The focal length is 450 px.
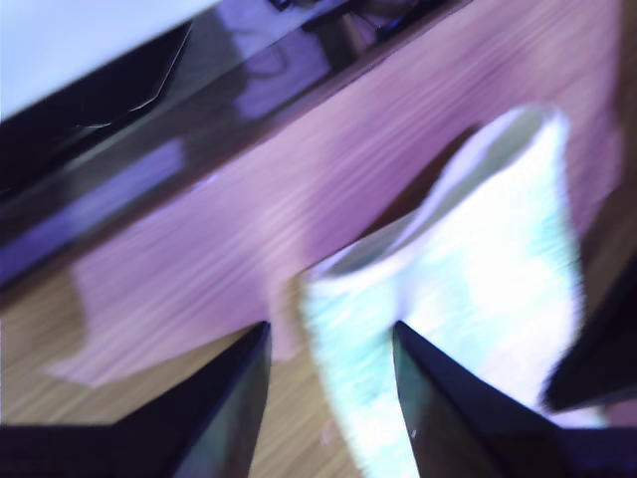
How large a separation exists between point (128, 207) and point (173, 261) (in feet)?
0.056

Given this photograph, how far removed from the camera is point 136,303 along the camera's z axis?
11.2 centimetres

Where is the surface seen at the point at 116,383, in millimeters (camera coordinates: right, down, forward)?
(-52, 35, 113)

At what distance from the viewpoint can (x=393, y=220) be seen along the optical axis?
155 millimetres

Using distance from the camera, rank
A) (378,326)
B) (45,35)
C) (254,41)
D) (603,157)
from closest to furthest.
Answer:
(45,35)
(254,41)
(378,326)
(603,157)

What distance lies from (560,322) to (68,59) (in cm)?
20.1

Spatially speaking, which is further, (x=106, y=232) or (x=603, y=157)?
(x=603, y=157)

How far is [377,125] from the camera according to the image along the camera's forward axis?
0.475 feet

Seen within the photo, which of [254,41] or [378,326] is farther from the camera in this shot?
[378,326]

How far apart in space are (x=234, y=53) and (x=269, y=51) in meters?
0.011

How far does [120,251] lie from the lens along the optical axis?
0.356 ft

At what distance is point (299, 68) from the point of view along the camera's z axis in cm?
13.3

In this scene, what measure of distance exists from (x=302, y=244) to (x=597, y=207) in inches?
6.77

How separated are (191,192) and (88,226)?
25mm

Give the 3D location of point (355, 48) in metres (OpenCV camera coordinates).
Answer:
(0.010, -0.061, 0.143)

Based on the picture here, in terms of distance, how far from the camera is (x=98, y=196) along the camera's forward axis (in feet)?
0.359

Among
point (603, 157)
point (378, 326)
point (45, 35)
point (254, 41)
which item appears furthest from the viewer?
point (603, 157)

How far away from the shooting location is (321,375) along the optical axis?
5.82 inches

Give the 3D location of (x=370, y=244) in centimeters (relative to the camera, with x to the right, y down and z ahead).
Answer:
(1.5, 0.1, 14.4)

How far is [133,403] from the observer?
0.380ft

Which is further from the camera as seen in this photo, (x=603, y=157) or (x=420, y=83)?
(x=603, y=157)

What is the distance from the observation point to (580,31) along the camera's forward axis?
19.6 centimetres
